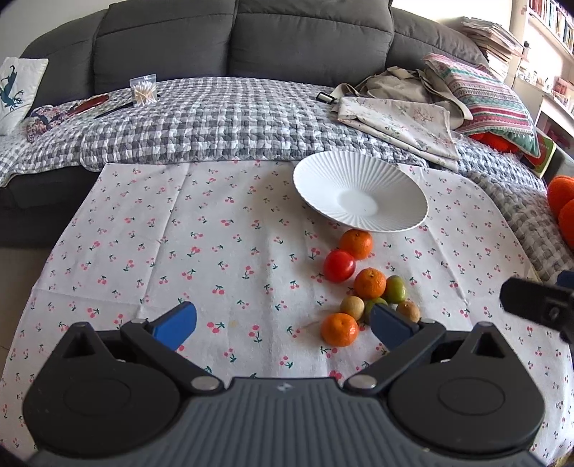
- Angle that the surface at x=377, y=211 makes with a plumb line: 76°
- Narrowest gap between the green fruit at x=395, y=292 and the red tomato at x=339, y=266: 0.041 m
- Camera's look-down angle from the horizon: 45°
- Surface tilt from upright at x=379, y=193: 66°
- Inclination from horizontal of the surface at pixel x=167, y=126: 25°
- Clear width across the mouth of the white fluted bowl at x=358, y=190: 0.196 m
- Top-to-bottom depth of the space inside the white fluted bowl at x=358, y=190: 0.034 m
